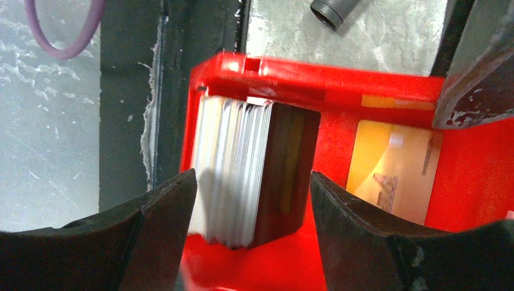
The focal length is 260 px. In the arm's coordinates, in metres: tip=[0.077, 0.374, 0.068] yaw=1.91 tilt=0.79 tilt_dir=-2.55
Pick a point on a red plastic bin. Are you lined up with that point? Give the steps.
Red plastic bin: pixel (234, 271)
Spot straight below the gripper: (253, 175)
Offset right in the image ≈ -0.005 m
Offset up in the image ≈ -0.048 m
Image right, in the arm's axes = (cos(yaw), sin(yaw)) = (cos(1.91), sin(1.91)) = (-0.333, 0.943)
Image up, in the arm's axes = (-sin(yaw), cos(yaw)) = (-0.943, -0.333)
Move = offset right · image right + offset up · image up = -0.005 · (-0.333, 0.943) + (-0.048) · (-0.943, -0.333) = (0.047, 0.011) m
Target = tip + move = (0.077, 0.374) + (0.047, 0.011) = (0.124, 0.385) m
Distance to move = √(0.047² + 0.011²) = 0.048 m
Lined up (within 0.02 m)? 0.048 ≥ 0.02, so no
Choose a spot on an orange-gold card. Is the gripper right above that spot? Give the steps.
Orange-gold card: pixel (397, 150)
Spot straight below the gripper: (253, 175)
Offset right in the image ≈ 0.085 m
Offset up in the image ≈ 0.013 m
Image right, in the arm's axes = (cos(yaw), sin(yaw)) = (cos(1.91), sin(1.91)) = (-0.333, 0.943)
Image up, in the arm's axes = (-sin(yaw), cos(yaw)) = (-0.943, -0.333)
Move = offset right · image right + offset up · image up = 0.085 · (-0.333, 0.943) + 0.013 · (-0.943, -0.333) = (-0.041, 0.076) m
Target = tip + move = (0.077, 0.374) + (-0.041, 0.076) = (0.036, 0.450) m
Distance to move = √((-0.041)² + 0.076²) = 0.086 m
Lined up (within 0.02 m)? 0.086 ≥ 0.02, so no
